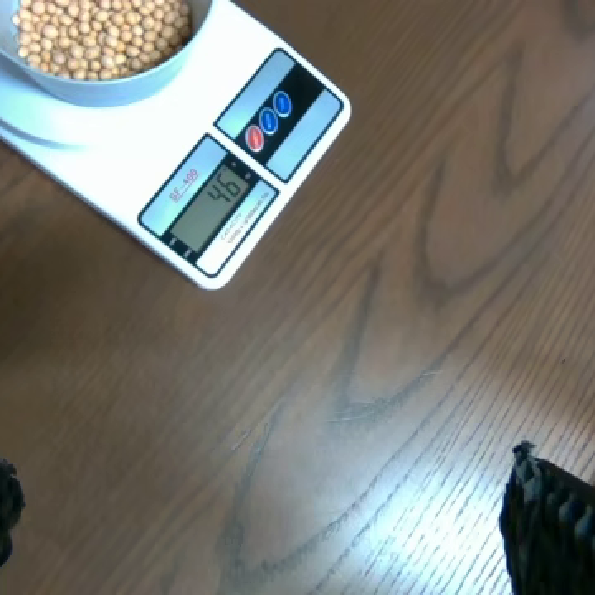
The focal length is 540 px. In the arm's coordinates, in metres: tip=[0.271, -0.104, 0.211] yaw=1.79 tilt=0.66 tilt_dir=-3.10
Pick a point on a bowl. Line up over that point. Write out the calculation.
Bowl: pixel (93, 93)
Where the gripper would land: (210, 427)
Gap right in the picture ≈ -0.065 m
Gap up in the picture ≈ 0.159 m
Picture right, in the arm's axes = (cos(yaw), sin(yaw)) = (cos(1.79), sin(1.79)) = (-0.217, 0.976)
Picture up, in the arm's axes = (-sin(yaw), cos(yaw)) = (-0.976, -0.217)
Move = gap right · picture right + gap up · picture up = -0.065 · (-0.217, 0.976) + 0.159 · (-0.976, -0.217) = (-0.141, -0.098) m
New position = tip + move = (0.271, -0.104) + (-0.141, -0.098) = (0.130, -0.202) m
Distance to move = √((-0.141)² + (-0.098)²) = 0.172 m
Lined up to begin with (within 0.02 m)? 0.172 ≥ 0.02, so no
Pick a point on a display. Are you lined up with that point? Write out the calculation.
Display: pixel (218, 197)
Where the gripper would land: (210, 427)
Gap right in the picture ≈ -0.001 m
Gap up in the picture ≈ 0.130 m
Picture right, in the arm's axes = (cos(yaw), sin(yaw)) = (cos(1.79), sin(1.79)) = (-0.217, 0.976)
Picture up, in the arm's axes = (-sin(yaw), cos(yaw)) = (-0.976, -0.217)
Move = gap right · picture right + gap up · picture up = -0.001 · (-0.217, 0.976) + 0.130 · (-0.976, -0.217) = (-0.127, -0.029) m
New position = tip + move = (0.271, -0.104) + (-0.127, -0.029) = (0.144, -0.133) m
Distance to move = √((-0.127)² + (-0.029)²) = 0.130 m
Lined up (within 0.02 m)? 0.130 ≥ 0.02, so no
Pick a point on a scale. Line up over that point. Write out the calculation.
Scale: pixel (189, 162)
Where the gripper would land: (210, 427)
Gap right in the picture ≈ -0.019 m
Gap up in the picture ≈ 0.149 m
Picture right, in the arm's axes = (cos(yaw), sin(yaw)) = (cos(1.79), sin(1.79)) = (-0.217, 0.976)
Picture up, in the arm's axes = (-sin(yaw), cos(yaw)) = (-0.976, -0.217)
Move = gap right · picture right + gap up · picture up = -0.019 · (-0.217, 0.976) + 0.149 · (-0.976, -0.217) = (-0.141, -0.051) m
New position = tip + move = (0.271, -0.104) + (-0.141, -0.051) = (0.130, -0.155) m
Distance to move = √((-0.141)² + (-0.051)²) = 0.150 m
Lined up to begin with (within 0.02 m)? 0.150 ≥ 0.02, so no
